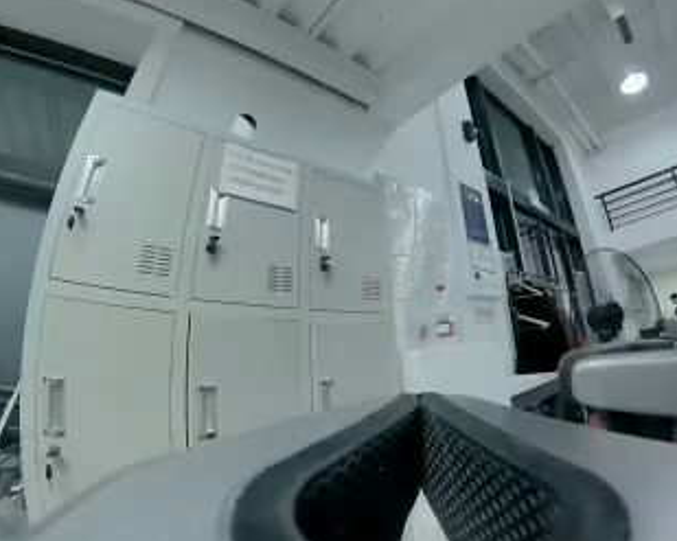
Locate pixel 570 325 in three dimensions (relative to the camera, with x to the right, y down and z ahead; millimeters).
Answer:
(1666, 445, 2034)

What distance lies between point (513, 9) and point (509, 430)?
5.729 ft

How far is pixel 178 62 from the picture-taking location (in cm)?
128.3

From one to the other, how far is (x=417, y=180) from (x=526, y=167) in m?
3.166

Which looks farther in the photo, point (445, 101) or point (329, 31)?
point (445, 101)

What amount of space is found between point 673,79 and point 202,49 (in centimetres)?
670.7

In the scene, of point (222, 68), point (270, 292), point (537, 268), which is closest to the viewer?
point (270, 292)

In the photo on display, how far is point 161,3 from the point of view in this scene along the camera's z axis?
1.198 m

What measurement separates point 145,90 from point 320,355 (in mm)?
1197

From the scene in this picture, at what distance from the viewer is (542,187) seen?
4.153 m

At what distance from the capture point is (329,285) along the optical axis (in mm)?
928

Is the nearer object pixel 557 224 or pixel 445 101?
pixel 445 101

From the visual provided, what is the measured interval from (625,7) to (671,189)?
334.2 cm

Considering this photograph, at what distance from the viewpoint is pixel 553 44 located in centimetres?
329.9

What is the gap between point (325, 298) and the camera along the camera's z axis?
0.911 m

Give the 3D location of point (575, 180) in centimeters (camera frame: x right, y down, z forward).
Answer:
(402.8, -151.7, 460.5)

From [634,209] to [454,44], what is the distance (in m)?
5.654

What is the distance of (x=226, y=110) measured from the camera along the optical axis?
138.4 cm

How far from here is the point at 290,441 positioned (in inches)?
3.44

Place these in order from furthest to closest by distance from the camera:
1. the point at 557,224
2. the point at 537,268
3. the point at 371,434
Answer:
1. the point at 557,224
2. the point at 537,268
3. the point at 371,434

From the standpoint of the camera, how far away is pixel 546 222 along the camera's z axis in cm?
373.2

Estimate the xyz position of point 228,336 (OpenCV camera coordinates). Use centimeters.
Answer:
(-24.7, 14.8, 75.4)

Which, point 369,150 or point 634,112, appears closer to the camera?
point 369,150
